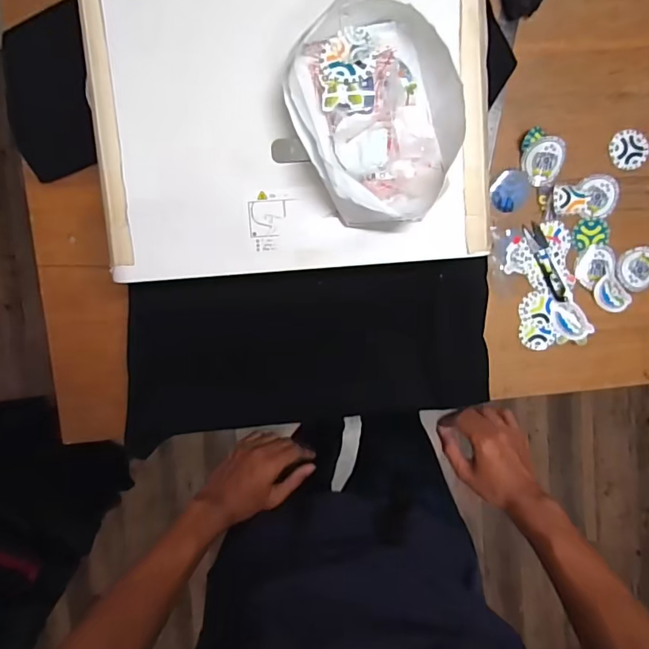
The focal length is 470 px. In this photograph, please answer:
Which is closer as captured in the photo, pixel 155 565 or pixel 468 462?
pixel 155 565

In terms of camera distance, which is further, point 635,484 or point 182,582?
point 635,484

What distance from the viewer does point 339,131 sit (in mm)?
465

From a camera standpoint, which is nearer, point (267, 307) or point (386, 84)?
point (386, 84)

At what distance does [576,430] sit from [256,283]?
1256mm

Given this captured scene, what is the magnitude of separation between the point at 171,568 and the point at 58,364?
0.31m

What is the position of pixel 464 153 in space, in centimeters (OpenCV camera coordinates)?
(14.3, -17.5, 48.5)

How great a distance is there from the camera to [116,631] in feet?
1.35

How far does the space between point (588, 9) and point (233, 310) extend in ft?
2.11

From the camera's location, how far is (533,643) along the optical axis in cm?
152.1

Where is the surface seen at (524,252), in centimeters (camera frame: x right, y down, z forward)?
(28.2, -10.1, 66.6)

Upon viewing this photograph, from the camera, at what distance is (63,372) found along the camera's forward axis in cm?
62.4

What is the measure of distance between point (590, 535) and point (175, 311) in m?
1.56

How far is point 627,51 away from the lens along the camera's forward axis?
64.9 centimetres

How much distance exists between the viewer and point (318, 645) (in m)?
0.36

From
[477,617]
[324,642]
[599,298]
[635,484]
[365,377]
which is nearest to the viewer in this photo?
[324,642]

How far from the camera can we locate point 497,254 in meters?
0.67

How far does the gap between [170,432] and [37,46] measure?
0.53m

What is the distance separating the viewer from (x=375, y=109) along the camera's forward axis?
0.47m

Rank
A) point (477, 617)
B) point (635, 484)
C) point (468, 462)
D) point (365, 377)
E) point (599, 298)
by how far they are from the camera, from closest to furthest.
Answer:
1. point (477, 617)
2. point (468, 462)
3. point (599, 298)
4. point (365, 377)
5. point (635, 484)

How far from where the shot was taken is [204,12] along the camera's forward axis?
0.47m

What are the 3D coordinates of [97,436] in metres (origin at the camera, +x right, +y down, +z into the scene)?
(-0.313, 0.155, 0.651)

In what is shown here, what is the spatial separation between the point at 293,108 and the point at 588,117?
0.46 m
